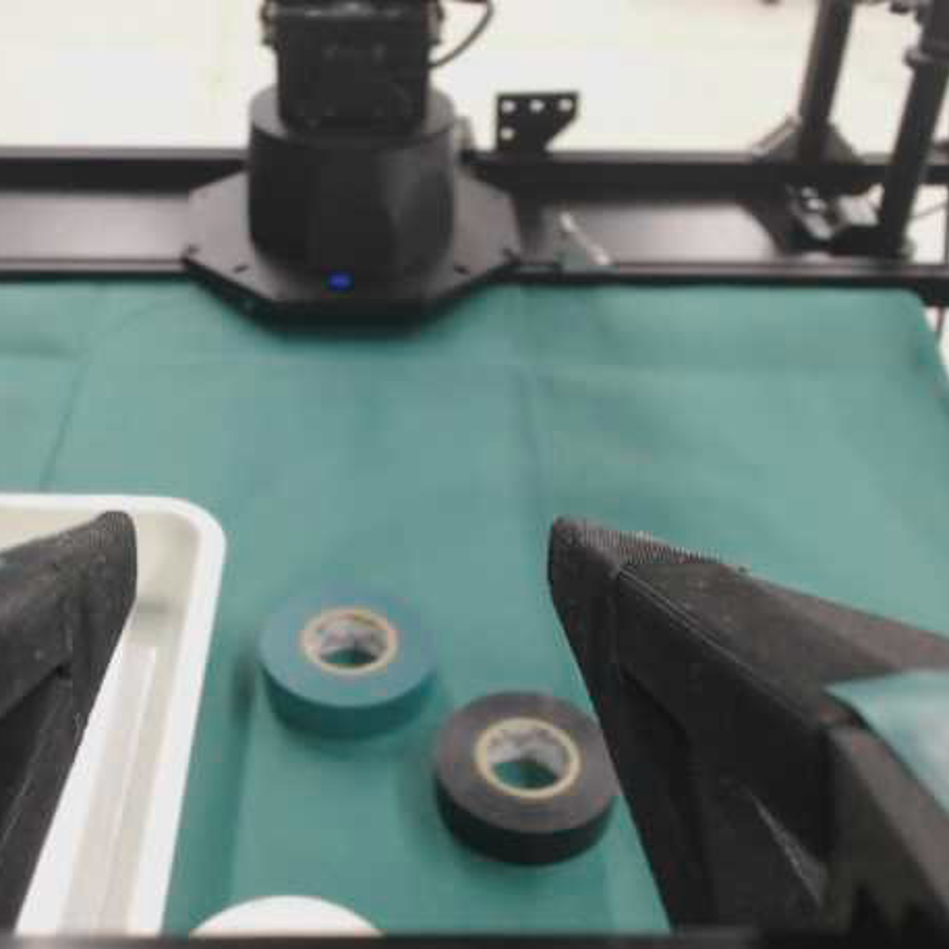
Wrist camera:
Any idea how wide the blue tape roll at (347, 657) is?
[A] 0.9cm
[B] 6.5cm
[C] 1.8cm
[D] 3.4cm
[B]
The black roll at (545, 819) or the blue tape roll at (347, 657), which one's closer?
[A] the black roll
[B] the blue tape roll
[A]
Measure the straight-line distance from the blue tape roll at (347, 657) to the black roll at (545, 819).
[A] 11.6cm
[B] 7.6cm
[A]
